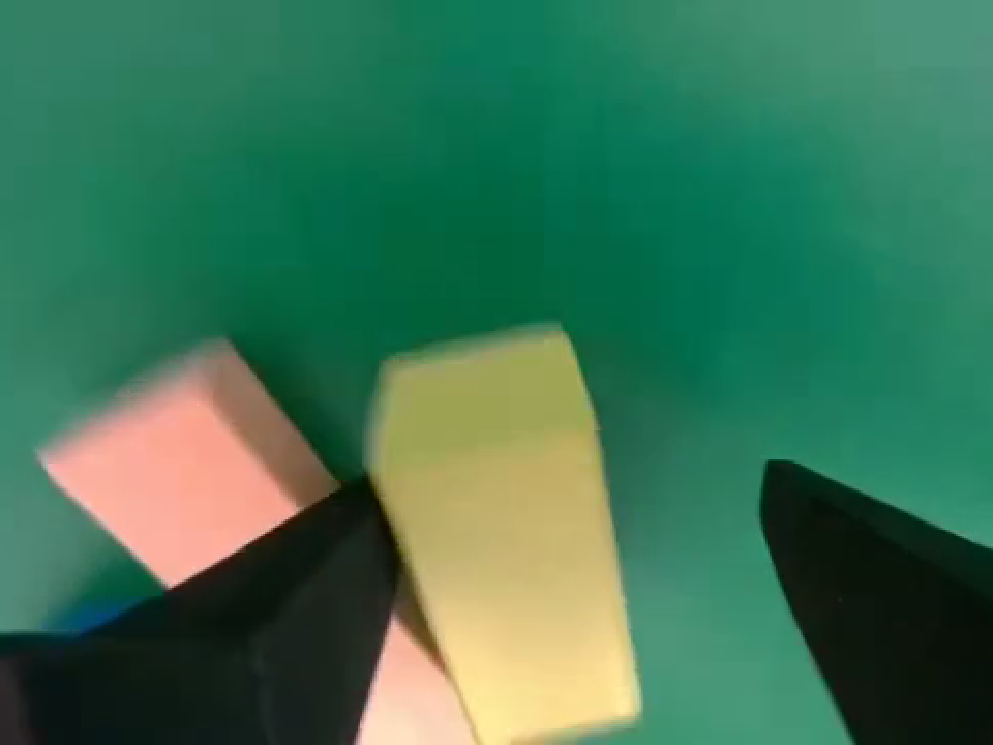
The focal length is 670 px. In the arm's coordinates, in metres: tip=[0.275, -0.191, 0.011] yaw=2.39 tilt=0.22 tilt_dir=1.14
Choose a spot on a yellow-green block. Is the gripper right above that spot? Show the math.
Yellow-green block: pixel (501, 526)
Going straight down, the gripper lands at: (578, 494)
Offset right in the picture ≈ -0.013 m
Offset up in the picture ≈ 0.011 m, ignoring height (the point only appears below the landing spot because of the viewpoint)
Picture right, in the arm's axes = (cos(yaw), sin(yaw)) = (cos(2.39), sin(2.39)) = (-0.731, 0.683)
Picture up, in the arm's axes = (-sin(yaw), cos(yaw)) = (-0.683, -0.731)
Move = offset right × picture right + offset up × picture up = -0.013 × (-0.731, 0.683) + 0.011 × (-0.683, -0.731) = (0.002, -0.017) m
Goal = tip + move = (0.275, -0.191) + (0.002, -0.017) = (0.277, -0.208) m
Length of the move = √(0.002² + (-0.017)²) = 0.017 m
Lined up (within 0.02 m)? 0.017 < 0.02, so yes
